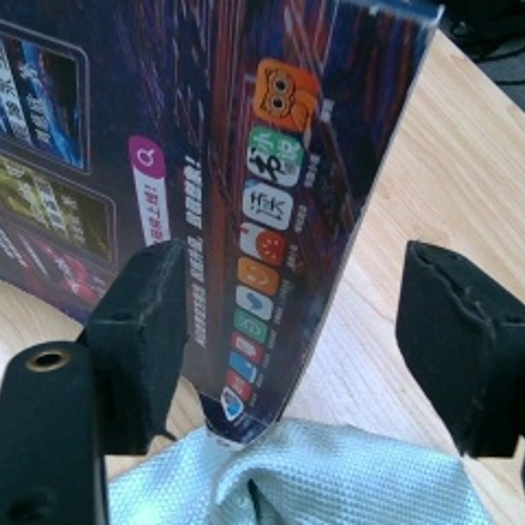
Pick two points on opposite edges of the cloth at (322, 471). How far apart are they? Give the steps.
Physical size ≈ 17.5 cm
Opposite edges: (127, 473), (462, 470)
Apparent size = √((462 - 127)² + (473 - 470)²) = 335 px
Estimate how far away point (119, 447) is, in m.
0.075
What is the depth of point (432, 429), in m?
0.280
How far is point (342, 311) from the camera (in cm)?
31.0
